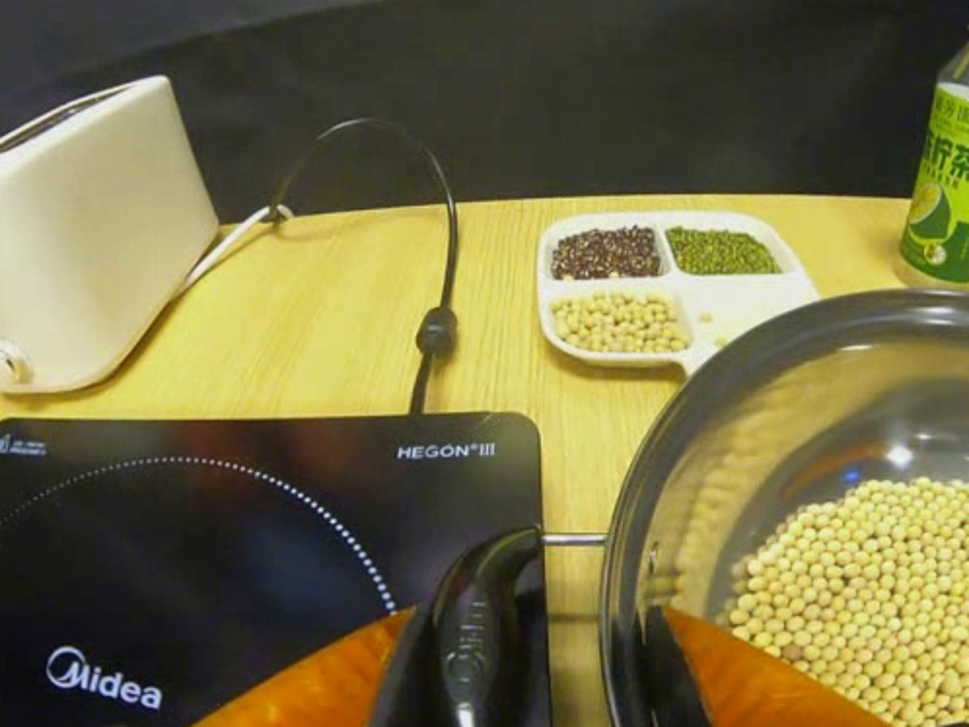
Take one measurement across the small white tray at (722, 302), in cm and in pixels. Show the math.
Physical span ≈ 14.5 cm
Edges: (538, 292), (816, 292)
Span in the image = 816 − 538 = 278 px
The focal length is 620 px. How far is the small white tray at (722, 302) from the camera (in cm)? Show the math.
Distance = focal length × physical span / span in the image = 620 × 14.5 / 278 = 32.3 cm
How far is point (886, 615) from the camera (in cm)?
15.9
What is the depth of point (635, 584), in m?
0.132
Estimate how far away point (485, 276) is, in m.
0.357
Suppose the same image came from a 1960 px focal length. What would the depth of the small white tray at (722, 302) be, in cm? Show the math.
Distance = focal length × physical span / span in the image = 1960 × 14.5 / 278 = 102.2 cm
